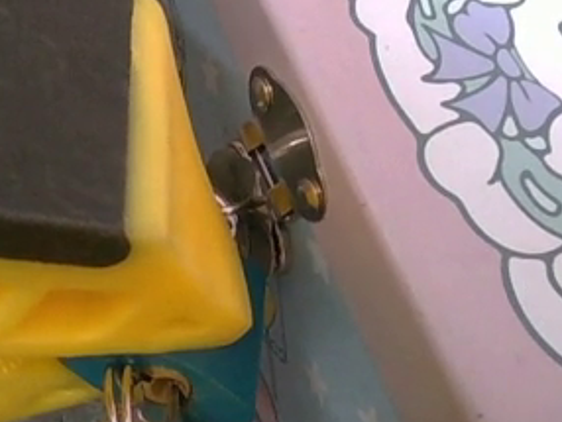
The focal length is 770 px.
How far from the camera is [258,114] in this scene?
4.00 inches

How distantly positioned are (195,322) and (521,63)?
0.056 m

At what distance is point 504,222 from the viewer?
0.092 metres

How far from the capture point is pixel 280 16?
9.8cm

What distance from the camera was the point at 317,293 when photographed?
0.104 metres

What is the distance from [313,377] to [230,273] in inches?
1.39

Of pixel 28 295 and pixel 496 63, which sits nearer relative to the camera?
pixel 28 295

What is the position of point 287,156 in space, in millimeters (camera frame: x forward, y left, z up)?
(97, -1, 7)

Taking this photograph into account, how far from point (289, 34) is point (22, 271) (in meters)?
0.053

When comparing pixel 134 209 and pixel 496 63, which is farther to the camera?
pixel 496 63

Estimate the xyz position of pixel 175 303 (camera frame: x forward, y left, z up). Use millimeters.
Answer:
(72, 10, -9)

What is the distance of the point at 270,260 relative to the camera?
0.104m

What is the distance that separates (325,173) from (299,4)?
2.3 cm

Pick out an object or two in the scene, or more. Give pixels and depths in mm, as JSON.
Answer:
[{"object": "tiny teal padlock", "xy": [224, 366], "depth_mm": 93}]

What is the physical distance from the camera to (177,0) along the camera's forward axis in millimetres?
127

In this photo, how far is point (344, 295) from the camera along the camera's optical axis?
0.318ft

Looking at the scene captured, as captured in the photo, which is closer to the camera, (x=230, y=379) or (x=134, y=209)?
(x=134, y=209)

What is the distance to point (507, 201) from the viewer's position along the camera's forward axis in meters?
0.093
